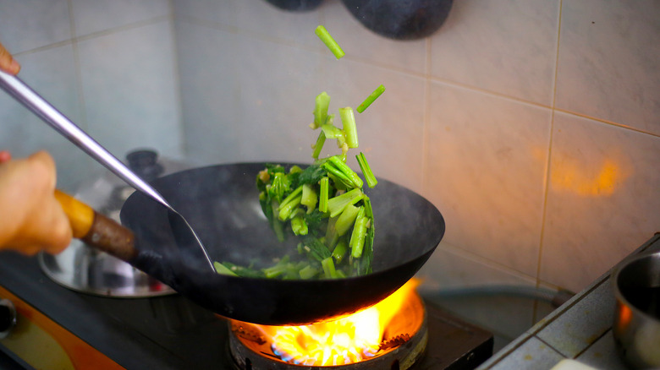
<question>How wide is the flying vegetable piece at column 349, row 126, for grasping purposes? Measure in millimetres. Just the number.</question>
<answer>14</answer>
<question>Hey, how wide's the celery stalk piece at column 358, row 235? Measure in millimetres. Just the number.</question>
<answer>16</answer>
<question>Please estimate how far the celery stalk piece at column 358, row 235 lies from the flying vegetable piece at column 349, row 126. Measure in millimetres. Just the number.</question>
<answer>125</answer>
<question>Checking: how far is the flying vegetable piece at column 349, row 126 from my camera right now? Measure in millimetres. Just the number.</question>
<answer>1084</answer>
